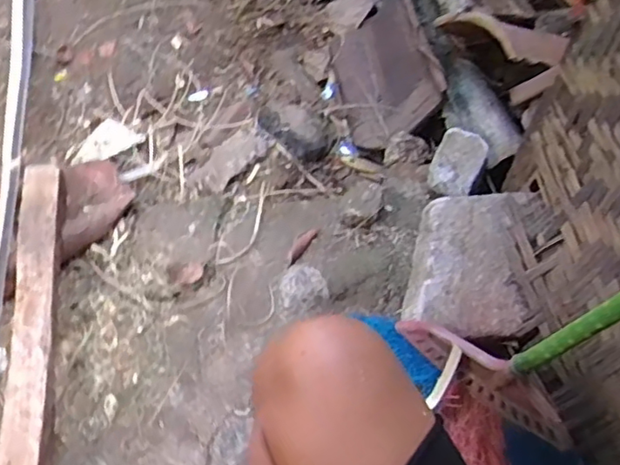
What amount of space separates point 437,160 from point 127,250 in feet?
1.694

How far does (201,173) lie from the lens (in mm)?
1077

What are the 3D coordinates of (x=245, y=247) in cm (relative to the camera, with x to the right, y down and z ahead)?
(-10.1, 2.4, 95.8)

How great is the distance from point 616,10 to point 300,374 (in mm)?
460

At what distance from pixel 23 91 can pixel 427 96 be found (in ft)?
2.458

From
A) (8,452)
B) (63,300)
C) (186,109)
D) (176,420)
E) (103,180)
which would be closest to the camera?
(8,452)

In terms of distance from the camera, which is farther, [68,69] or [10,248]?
[68,69]

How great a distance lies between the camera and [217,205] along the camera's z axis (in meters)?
1.030

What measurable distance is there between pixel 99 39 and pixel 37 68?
138 millimetres

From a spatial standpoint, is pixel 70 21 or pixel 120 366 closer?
pixel 120 366

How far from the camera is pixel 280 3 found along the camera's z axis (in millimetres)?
1340

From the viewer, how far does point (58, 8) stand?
1302mm

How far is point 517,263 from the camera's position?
32.44 inches

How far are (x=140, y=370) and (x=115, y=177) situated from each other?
0.362 metres

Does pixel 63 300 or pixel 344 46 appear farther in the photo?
pixel 344 46

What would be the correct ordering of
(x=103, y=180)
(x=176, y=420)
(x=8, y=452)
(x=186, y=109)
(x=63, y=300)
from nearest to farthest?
(x=8, y=452) < (x=176, y=420) < (x=63, y=300) < (x=103, y=180) < (x=186, y=109)

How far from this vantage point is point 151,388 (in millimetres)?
843

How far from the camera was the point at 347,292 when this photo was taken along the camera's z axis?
896 millimetres

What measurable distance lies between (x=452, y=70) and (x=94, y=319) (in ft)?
2.328

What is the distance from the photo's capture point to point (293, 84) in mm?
1214

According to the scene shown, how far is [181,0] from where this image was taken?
4.302ft

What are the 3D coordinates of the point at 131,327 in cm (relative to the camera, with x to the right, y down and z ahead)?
(-26.0, 13.9, 88.5)

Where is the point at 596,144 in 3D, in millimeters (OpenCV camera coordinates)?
(314, -95, 687)
